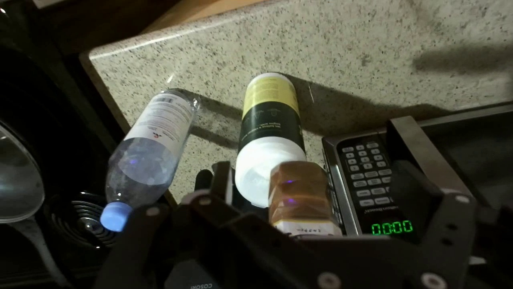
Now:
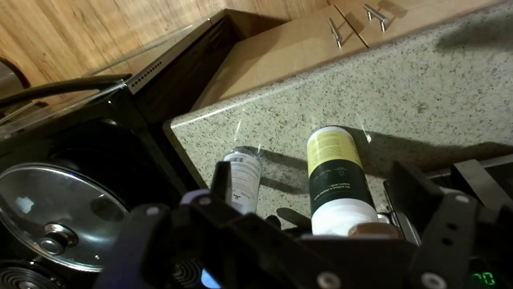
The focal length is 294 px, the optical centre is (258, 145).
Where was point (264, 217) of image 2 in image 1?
[199, 173]
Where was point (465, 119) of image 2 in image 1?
[406, 77]
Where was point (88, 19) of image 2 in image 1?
out of view
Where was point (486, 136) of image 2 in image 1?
[424, 97]
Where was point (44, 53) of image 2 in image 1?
out of view
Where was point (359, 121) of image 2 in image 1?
[302, 69]
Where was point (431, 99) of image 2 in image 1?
[376, 51]
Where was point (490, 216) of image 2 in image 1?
on the gripper
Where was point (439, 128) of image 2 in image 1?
[381, 85]
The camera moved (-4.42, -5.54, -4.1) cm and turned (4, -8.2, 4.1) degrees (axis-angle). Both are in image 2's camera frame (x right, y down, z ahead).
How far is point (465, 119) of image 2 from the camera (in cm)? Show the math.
In image 1: (406, 77)
Lens distortion: small
Without the rotation = (406, 77) rotated by (-4, 8.2, -4.1) degrees = (455, 81)
Parallax in y = 81 - 119 = -38 px
Pixels from centre = 81 - 145 = -64 px
Depth = (focal length * move down - pixels from centre * move ahead) / parallax = (294 * (-5.54) - (-64) * (-4.1)) / (-38) = (-1628.76 - 262.4) / (-38) = -1891.16 / (-38) = 49.8 cm
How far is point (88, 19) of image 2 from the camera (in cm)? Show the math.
In image 1: out of view, so can't triangulate
Depth: about 137.0 cm
